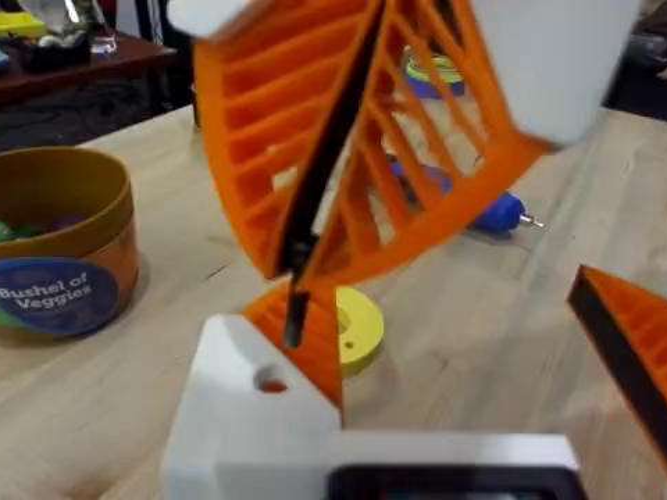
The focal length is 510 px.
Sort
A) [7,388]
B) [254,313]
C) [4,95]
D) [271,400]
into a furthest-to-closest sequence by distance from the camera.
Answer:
[4,95], [7,388], [254,313], [271,400]

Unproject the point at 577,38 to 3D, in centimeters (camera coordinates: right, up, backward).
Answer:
(4.8, 4.2, -10.0)

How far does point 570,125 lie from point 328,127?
0.057 metres

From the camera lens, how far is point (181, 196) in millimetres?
565

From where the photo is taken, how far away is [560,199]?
1.931ft

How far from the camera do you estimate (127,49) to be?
1440 mm

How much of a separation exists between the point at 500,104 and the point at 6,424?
357 millimetres

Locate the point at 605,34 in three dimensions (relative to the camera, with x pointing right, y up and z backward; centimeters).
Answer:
(5.4, 4.3, -10.0)

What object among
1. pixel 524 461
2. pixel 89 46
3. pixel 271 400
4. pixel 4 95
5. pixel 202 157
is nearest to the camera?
pixel 524 461

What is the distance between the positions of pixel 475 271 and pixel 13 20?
1653mm

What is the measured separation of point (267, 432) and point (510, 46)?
9.4cm

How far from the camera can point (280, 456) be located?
9.8 cm

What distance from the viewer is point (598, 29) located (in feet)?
0.327

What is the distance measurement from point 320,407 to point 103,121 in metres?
3.654

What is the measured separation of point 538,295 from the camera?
17.48 inches

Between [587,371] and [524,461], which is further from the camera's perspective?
[587,371]

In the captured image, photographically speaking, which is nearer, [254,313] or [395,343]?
[254,313]

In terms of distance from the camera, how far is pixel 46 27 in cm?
151.3

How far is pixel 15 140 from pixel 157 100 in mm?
1033

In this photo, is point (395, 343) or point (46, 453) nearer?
point (46, 453)

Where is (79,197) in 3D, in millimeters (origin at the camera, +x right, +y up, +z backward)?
(-219, 45, -440)

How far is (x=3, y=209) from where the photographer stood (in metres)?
0.420

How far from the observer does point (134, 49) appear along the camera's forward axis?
144.6cm
